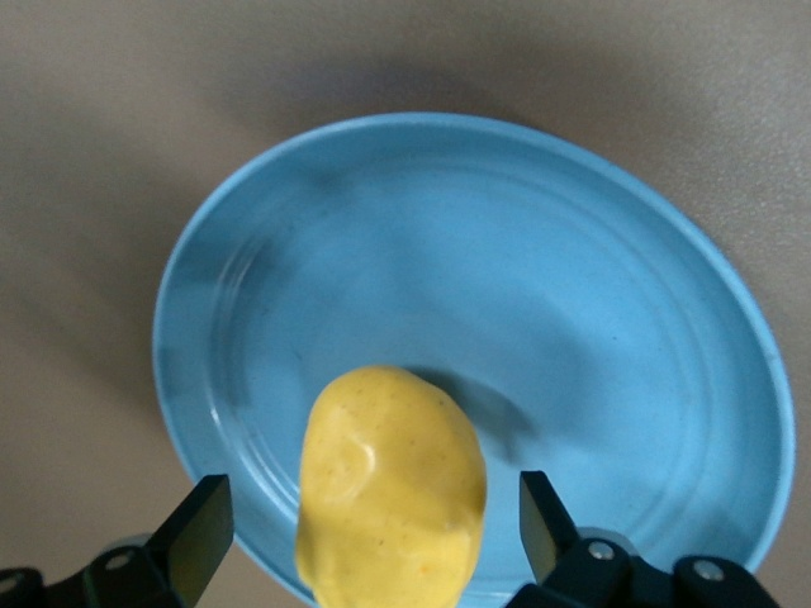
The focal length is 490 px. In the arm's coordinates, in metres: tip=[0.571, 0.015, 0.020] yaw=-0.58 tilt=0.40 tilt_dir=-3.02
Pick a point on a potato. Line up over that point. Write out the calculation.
Potato: at (394, 487)
Spot straight below the gripper: (376, 484)
Error right in the picture ≈ 0.013 m
Error up in the picture ≈ 0.018 m
Picture right, in the arm's axes = (cos(yaw), sin(yaw)) = (cos(-0.58), sin(-0.58)) = (0.836, -0.548)
Picture up, in the arm's axes = (-sin(yaw), cos(yaw)) = (0.548, 0.836)
Move = error right × picture right + error up × picture up = 0.013 × (0.836, -0.548) + 0.018 × (0.548, 0.836) = (0.021, 0.008) m
New position = tip + move = (0.571, 0.015) + (0.021, 0.008) = (0.592, 0.023) m
Distance to move = √(0.021² + 0.008²) = 0.022 m
Lined up before moving (within 0.02 m)? 0.022 ≥ 0.02, so no
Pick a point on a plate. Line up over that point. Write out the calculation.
Plate: at (570, 318)
Spot straight below the gripper: (376, 484)
Error right in the picture ≈ 0.056 m
Error up in the picture ≈ 0.057 m
Picture right, in the arm's axes = (cos(yaw), sin(yaw)) = (cos(-0.58), sin(-0.58)) = (0.836, -0.548)
Picture up, in the arm's axes = (-sin(yaw), cos(yaw)) = (0.548, 0.836)
Move = error right × picture right + error up × picture up = 0.056 × (0.836, -0.548) + 0.057 × (0.548, 0.836) = (0.078, 0.017) m
New position = tip + move = (0.571, 0.015) + (0.078, 0.017) = (0.649, 0.032) m
Distance to move = √(0.078² + 0.017²) = 0.080 m
Lined up before moving (within 0.02 m)? 0.080 ≥ 0.02, so no
